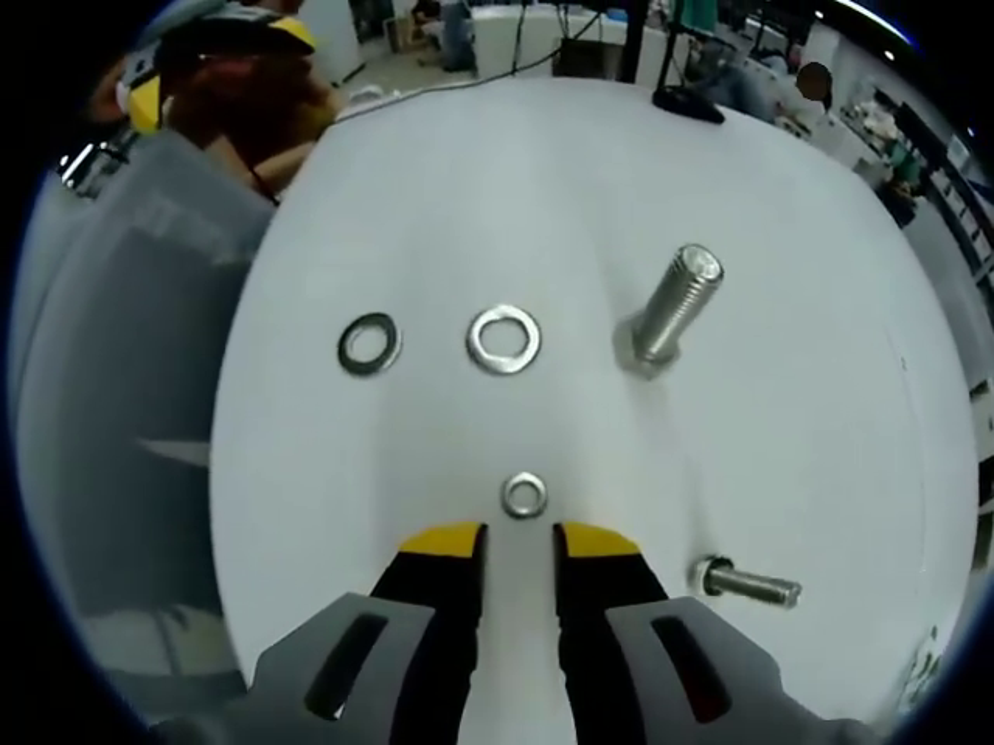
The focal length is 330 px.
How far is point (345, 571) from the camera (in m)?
0.114
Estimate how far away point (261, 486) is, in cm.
12.7
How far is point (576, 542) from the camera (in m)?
0.092
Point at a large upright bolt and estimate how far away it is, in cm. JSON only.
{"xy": [676, 309], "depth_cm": 10.4}
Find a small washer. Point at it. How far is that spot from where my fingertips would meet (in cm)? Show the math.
Where the fingertips would meet: pixel (517, 529), depth ≈ 12.5 cm
Small washer: pixel (522, 495), depth ≈ 12.6 cm
Forward = object depth - fingertip depth = 12.6 - 12.5 = 0.1 cm
Right of the fingertips ≈ 0.2 cm
Down from the fingertips ≈ -1.5 cm
Straight-line distance = √(forward² + right² + down²) = √(0.1² + 0.2² + (-1.5)²) = 1.5 cm
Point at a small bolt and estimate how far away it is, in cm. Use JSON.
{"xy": [747, 585], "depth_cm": 7.9}
